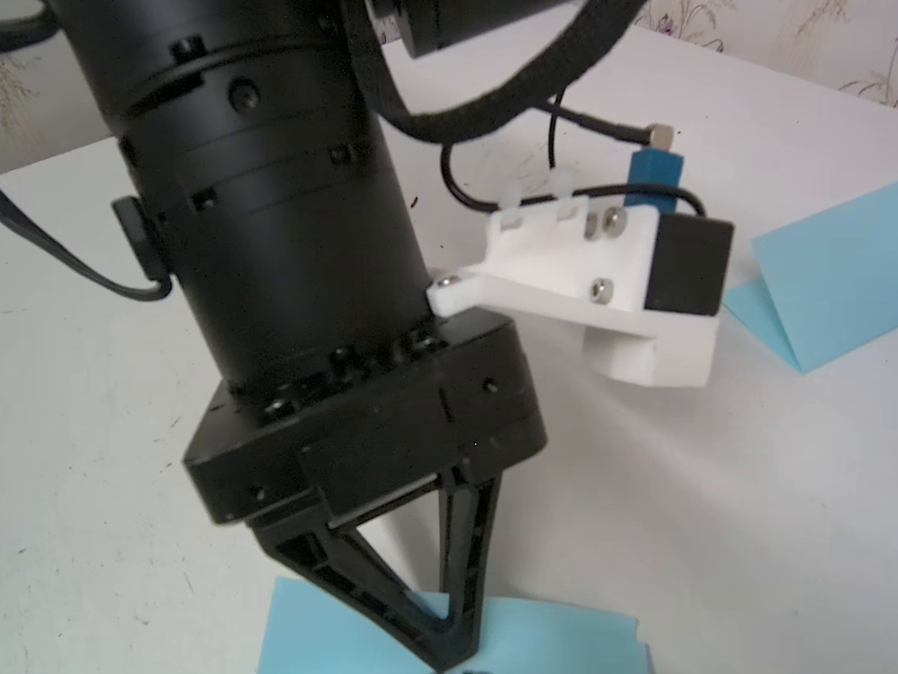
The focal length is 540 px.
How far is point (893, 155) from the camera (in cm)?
36.1
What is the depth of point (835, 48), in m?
0.444
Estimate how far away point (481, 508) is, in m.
0.148
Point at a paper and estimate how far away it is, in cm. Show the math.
Pixel: (865, 265)
Opposite edges: (816, 213), (871, 339)
Span in pixels = √((871 - 816)² + (339 - 213)²) = 137 px
Real span ≈ 6.2 cm
Depth = focal length · real span / span in pixels = 540 · 6.2 / 137 = 24.4 cm
